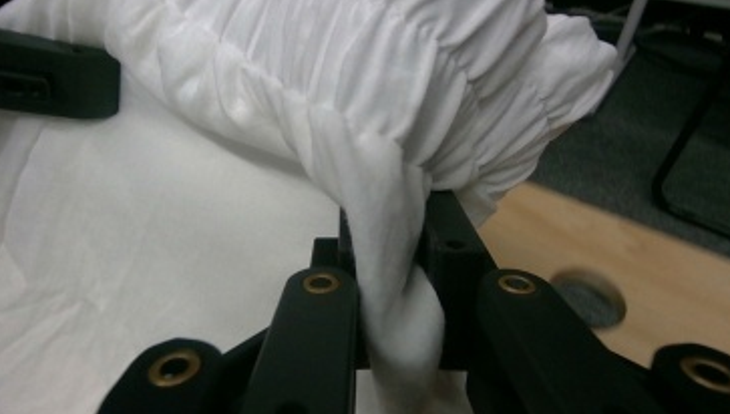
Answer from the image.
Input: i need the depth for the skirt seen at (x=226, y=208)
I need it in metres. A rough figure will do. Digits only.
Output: 0.12
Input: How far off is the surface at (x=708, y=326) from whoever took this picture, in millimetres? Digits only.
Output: 289
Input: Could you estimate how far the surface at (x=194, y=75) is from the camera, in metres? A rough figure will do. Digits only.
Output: 0.11
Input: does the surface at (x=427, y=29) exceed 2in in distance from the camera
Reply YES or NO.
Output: YES
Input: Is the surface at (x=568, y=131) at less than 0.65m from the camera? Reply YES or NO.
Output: NO
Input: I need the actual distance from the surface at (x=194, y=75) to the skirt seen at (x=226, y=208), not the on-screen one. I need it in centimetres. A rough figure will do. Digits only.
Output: 4
